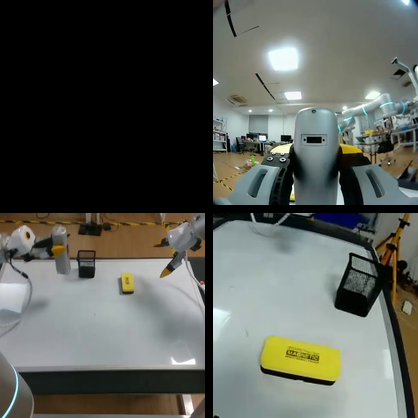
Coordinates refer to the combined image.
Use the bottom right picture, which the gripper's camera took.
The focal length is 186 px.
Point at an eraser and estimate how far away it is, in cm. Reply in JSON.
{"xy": [300, 360], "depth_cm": 25.4}
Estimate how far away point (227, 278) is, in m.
0.35
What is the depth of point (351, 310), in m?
0.37
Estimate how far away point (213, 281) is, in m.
0.34
